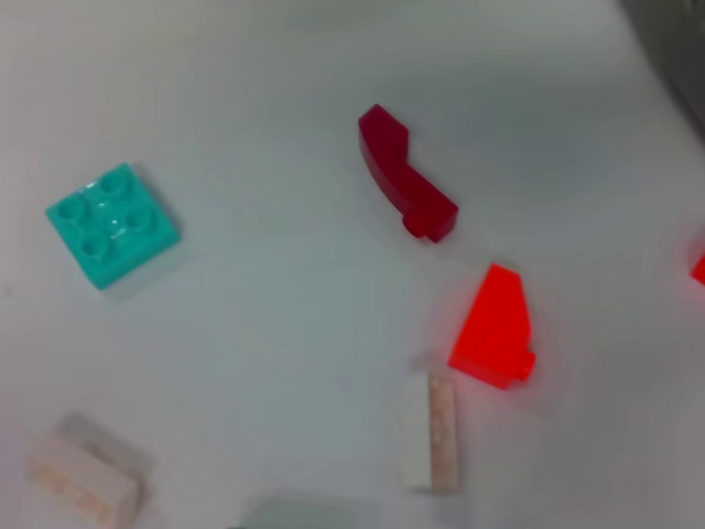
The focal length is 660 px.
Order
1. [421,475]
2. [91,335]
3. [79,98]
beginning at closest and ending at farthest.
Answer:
[421,475] < [91,335] < [79,98]

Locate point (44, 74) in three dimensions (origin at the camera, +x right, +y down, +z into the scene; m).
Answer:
(-0.118, -0.073, 0.254)

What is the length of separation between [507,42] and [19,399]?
20.8 centimetres

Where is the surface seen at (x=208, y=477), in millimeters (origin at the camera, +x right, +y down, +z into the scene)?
(-44, 61, 195)

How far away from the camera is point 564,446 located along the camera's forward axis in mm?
196

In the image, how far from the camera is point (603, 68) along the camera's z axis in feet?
0.81

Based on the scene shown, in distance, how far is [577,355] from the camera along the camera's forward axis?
207 millimetres

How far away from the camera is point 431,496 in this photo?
191 mm

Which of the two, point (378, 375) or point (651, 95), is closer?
point (378, 375)

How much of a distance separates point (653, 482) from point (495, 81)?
14.5 centimetres

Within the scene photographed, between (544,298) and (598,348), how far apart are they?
22mm

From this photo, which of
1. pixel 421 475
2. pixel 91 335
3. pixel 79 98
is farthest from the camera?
pixel 79 98

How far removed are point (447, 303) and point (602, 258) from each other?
5.3 centimetres

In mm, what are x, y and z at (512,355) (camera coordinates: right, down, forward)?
(44, 25, 192)

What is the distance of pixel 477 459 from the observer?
19.5 centimetres

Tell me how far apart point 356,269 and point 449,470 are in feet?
0.23

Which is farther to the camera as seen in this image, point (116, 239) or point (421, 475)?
point (116, 239)

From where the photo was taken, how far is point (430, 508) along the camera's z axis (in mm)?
190

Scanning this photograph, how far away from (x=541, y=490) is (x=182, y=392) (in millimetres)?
110

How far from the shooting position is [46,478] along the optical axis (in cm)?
18.9

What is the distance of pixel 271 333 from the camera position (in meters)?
0.21

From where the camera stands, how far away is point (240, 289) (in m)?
0.22

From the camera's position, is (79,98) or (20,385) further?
(79,98)
